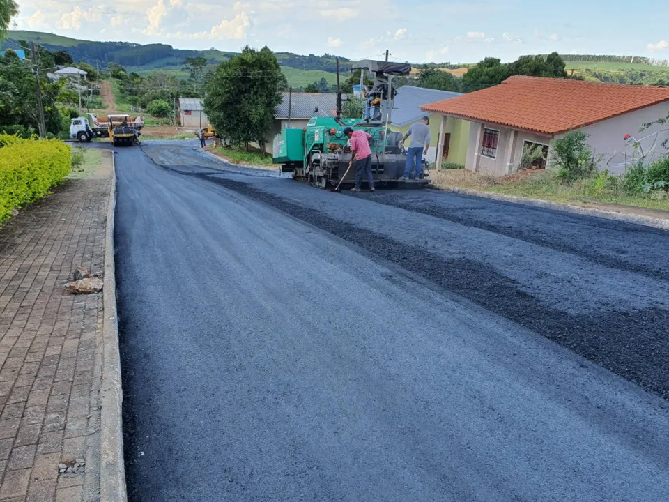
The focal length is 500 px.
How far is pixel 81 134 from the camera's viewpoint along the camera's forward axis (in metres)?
42.9

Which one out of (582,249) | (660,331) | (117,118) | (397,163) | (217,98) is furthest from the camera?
(117,118)

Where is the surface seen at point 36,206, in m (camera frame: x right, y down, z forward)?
(-6.76, -1.02, 11.51)

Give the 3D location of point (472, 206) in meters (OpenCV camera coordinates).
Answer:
(2.79, -0.90, 10.18)

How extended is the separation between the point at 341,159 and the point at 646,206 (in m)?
7.35

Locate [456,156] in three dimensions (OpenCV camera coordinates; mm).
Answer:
(6361, -4911, 26141)

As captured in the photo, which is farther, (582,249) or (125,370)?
(582,249)

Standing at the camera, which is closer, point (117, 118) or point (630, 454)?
point (630, 454)

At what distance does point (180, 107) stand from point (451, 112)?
5297 cm

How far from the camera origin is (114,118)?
43.0 metres

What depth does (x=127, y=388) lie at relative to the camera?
395cm

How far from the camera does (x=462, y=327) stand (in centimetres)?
472

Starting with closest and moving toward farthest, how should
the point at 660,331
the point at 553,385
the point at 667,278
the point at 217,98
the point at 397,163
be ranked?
1. the point at 553,385
2. the point at 660,331
3. the point at 667,278
4. the point at 397,163
5. the point at 217,98

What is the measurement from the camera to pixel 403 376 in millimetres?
3935

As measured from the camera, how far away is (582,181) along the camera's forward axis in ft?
40.9

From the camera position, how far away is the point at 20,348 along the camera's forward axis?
443 cm

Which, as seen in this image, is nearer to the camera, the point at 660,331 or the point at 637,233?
the point at 660,331

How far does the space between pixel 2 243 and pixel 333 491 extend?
750 cm

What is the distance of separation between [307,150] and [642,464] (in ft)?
48.3

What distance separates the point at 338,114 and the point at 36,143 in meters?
8.94

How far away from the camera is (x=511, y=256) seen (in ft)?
21.9

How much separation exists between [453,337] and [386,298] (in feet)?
3.63

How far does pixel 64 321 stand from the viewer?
197 inches
